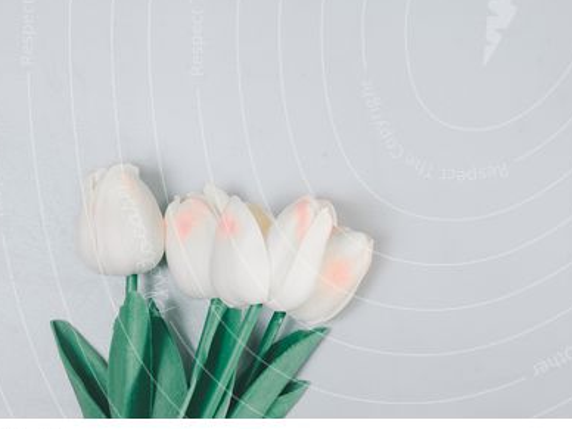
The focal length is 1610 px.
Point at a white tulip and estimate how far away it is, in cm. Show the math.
Location: (120, 223)
Edges: (112, 167), (126, 273)
Size in pixels = sqrt((126 - 112)^2 + (273 - 167)^2) = 107 px
Actual size ≈ 4.6 cm
Distance = focal length * actual size / size in pixels = 1610 * 4.6 / 107 = 69.2 cm
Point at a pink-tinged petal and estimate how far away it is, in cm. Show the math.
Location: (239, 257)
Edges: (238, 198), (241, 305)
Size in pixels = sqrt((241 - 238)^2 + (305 - 198)^2) = 107 px
Actual size ≈ 4.5 cm
Distance = focal length * actual size / size in pixels = 1610 * 4.5 / 107 = 67.7 cm
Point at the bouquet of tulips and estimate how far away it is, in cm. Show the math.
Location: (217, 274)
Edges: (58, 339), (370, 257)
Size in pixels = sqrt((370 - 58)^2 + (339 - 257)^2) = 323 px
Actual size ≈ 13.8 cm
Distance = focal length * actual size / size in pixels = 1610 * 13.8 / 323 = 68.8 cm
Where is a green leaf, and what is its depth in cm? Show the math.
Location: (131, 360)
Edges: (128, 416), (133, 292)
Size in pixels = sqrt((133 - 128)^2 + (416 - 292)^2) = 124 px
Actual size ≈ 5.3 cm
Distance = focal length * actual size / size in pixels = 1610 * 5.3 / 124 = 68.8 cm
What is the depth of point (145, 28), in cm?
72.0
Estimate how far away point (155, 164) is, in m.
0.72
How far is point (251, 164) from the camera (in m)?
0.72
